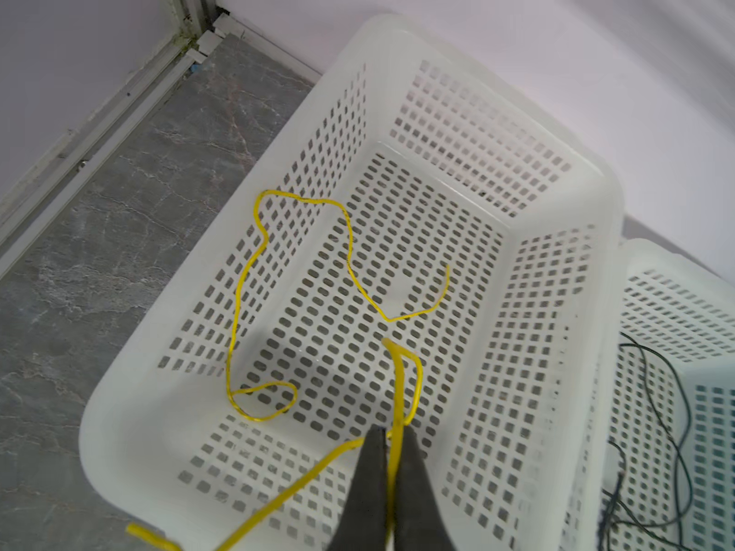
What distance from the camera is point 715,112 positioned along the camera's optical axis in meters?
0.23

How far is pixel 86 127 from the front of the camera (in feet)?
1.05

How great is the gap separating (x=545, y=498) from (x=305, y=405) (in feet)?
0.59

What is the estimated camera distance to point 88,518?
225 millimetres

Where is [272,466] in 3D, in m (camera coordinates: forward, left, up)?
(0.210, 0.062, -0.118)

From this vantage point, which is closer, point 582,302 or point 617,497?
point 582,302

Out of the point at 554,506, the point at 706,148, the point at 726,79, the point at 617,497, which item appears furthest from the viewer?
the point at 617,497

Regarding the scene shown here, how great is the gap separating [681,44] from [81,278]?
47.7 centimetres

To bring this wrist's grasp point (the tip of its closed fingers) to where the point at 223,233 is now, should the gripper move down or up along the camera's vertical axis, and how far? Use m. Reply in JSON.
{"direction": "up", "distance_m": 0.072}

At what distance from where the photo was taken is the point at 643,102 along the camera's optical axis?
24.5cm

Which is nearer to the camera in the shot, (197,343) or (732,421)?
(197,343)

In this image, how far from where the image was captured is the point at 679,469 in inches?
12.80

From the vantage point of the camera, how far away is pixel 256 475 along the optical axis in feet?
0.64

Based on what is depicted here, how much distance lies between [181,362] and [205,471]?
58mm

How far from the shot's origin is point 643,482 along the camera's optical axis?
12.39 inches

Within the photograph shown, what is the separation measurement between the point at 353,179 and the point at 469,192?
128 millimetres

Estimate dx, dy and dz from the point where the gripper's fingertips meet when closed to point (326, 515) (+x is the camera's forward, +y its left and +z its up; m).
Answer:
(0.103, 0.029, -0.091)

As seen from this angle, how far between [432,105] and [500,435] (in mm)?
275

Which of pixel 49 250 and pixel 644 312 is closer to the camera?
pixel 49 250

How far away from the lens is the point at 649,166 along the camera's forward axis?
0.28 meters

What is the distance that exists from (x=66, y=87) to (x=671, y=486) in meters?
0.70

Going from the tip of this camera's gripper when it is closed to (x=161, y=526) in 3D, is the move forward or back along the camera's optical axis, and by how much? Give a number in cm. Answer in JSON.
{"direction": "forward", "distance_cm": 5.4}

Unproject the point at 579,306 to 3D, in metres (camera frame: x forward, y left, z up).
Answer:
(0.237, -0.168, -0.022)

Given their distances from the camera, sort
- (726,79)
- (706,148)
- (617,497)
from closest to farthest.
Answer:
(726,79) → (706,148) → (617,497)

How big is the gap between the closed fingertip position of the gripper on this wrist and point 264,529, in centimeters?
10.9

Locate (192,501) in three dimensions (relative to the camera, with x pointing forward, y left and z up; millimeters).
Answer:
(154, 83, -100)

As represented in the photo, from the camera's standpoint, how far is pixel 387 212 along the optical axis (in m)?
0.32
